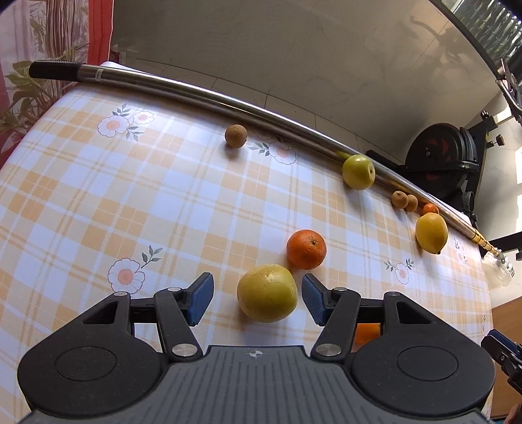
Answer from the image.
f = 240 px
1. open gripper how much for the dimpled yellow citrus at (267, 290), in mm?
About 44 mm
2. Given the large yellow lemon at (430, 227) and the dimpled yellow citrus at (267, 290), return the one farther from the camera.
The large yellow lemon
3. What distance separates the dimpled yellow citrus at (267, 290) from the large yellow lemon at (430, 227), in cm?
About 28.5 cm
